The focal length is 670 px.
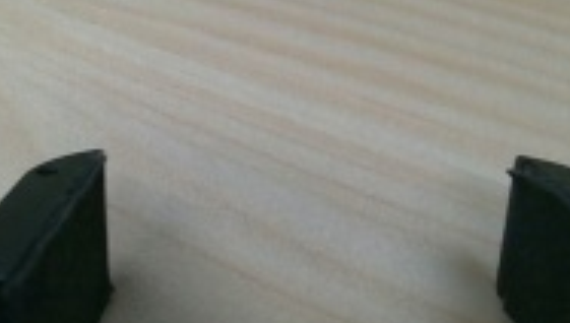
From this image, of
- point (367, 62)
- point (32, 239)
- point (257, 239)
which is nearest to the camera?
point (32, 239)

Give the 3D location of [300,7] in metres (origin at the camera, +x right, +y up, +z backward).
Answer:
(0.003, 0.032, -0.137)

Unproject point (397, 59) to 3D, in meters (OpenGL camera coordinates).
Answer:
(0.022, 0.020, -0.132)

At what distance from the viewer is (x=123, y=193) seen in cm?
11.3

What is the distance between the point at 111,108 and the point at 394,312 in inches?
2.44

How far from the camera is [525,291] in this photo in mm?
88

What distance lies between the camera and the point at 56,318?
70mm

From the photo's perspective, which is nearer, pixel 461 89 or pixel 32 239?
pixel 32 239

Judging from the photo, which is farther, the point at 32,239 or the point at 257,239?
the point at 257,239

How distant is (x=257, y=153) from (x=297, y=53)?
0.025 metres

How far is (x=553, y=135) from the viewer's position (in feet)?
0.410

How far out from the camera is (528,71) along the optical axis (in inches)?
5.21

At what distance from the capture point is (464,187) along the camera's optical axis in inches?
4.65

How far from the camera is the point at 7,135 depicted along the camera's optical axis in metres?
0.117

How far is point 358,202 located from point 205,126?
0.101 ft

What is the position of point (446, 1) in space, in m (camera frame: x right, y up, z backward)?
(0.033, 0.034, -0.140)

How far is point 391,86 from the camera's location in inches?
5.05

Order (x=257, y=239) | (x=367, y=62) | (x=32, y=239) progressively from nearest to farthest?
(x=32, y=239), (x=257, y=239), (x=367, y=62)

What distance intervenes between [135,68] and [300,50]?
0.032 metres

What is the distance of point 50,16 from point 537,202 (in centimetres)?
9.9

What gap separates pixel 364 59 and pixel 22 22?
69 millimetres

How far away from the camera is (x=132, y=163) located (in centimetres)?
11.6
